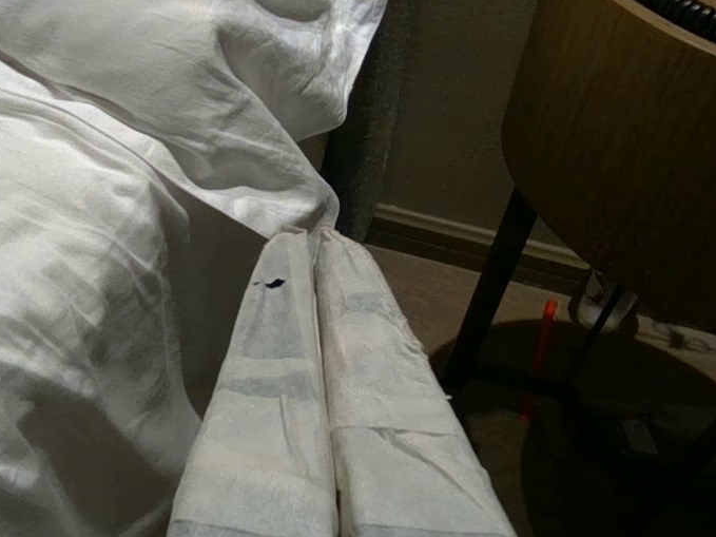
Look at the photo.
Pixel x=175, y=169 is farther from the camera than pixel x=114, y=295 by 0.048 m.
From the viewpoint of this photo, pixel x=672, y=158 is 0.421 m away.
Of pixel x=199, y=280 and pixel x=448, y=180, the one with the larger depth is pixel x=448, y=180.
Comparing pixel x=684, y=155 with pixel x=494, y=168, the object at greater depth is pixel x=494, y=168.
Measured in 3D, the distance from pixel x=199, y=280 to pixel x=175, y=169 is 0.069 m.
A string stretched from pixel x=114, y=295 to pixel x=494, y=168 would measure 0.794 m.
